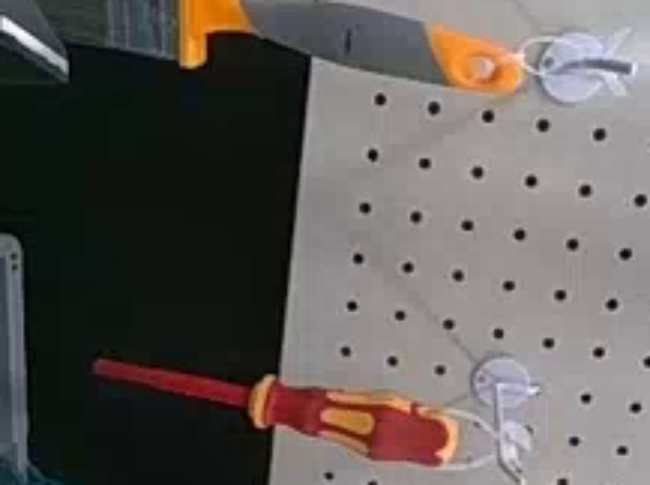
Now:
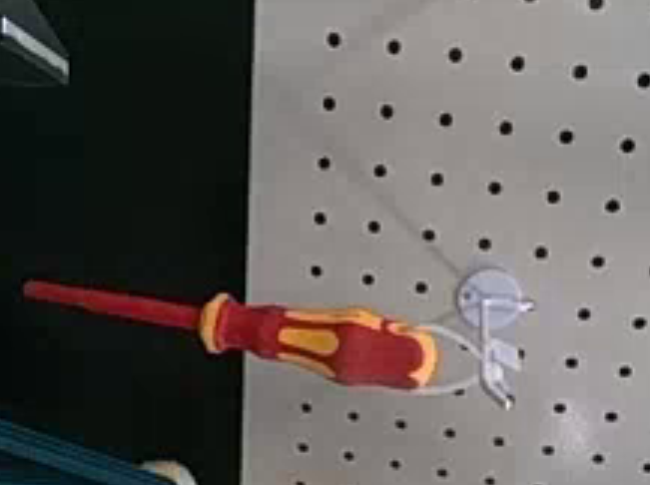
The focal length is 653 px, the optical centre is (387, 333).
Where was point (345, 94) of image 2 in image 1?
[381, 200]
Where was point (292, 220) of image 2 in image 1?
[326, 306]
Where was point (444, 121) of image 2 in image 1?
[466, 227]
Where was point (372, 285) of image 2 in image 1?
[396, 367]
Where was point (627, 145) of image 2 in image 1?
[625, 253]
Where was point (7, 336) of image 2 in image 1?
[51, 400]
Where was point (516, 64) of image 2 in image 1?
[530, 182]
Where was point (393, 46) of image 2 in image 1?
[424, 162]
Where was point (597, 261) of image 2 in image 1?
[598, 352]
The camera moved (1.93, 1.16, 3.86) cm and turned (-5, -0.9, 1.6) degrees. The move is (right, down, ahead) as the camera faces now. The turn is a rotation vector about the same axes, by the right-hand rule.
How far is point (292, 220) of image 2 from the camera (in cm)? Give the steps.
Match in image 1: (326, 306)
Lens distortion: small
Corrected for the turn = (326, 306) rotated by (5, 0.9, -1.6) degrees = (334, 250)
Shift in x = 334 − 292 = 42 px
Pixels from centre = 334 − 387 = -53 px
Depth = (focal length × move right − pixels from centre × move ahead) / shift = (653 × 1.93 − (-53) × 3.86) / 42 = (1260.29 − (-204.58)) / 42 = 1464.87 / 42 = 34.9 cm
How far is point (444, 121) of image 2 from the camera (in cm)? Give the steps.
Match in image 1: (466, 227)
Lens distortion: small
Corrected for the turn = (466, 227) rotated by (5, 0.9, -1.6) degrees = (474, 165)
Shift in y = 165 − 121 = 44 px
Pixels from centre = 165 − 333 = -168 px
Depth = (focal length × move down − pixels from centre × move ahead) / shift = (653 × 1.16 − (-168) × 3.86) / 44 = (757.48 − (-648.48)) / 44 = 1405.96 / 44 = 32.0 cm
